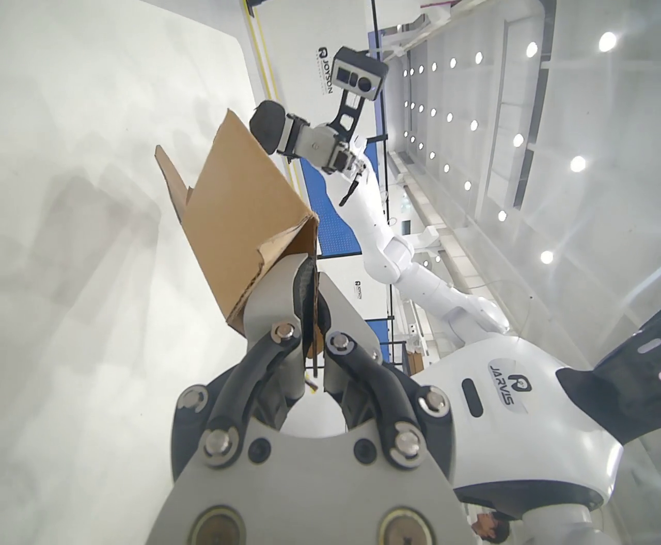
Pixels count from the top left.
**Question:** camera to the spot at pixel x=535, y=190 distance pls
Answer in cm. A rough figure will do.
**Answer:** ~376 centimeters.

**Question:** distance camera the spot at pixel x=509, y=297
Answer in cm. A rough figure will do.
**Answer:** ~461 centimeters.

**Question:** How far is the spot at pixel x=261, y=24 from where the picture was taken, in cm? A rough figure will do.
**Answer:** ~233 centimeters.

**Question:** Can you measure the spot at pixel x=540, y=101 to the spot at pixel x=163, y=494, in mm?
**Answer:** ~5414 millimeters.

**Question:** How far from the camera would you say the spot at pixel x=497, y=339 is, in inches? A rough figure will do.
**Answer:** ~20 inches.

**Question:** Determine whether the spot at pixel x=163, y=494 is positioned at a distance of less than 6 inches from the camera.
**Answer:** No.

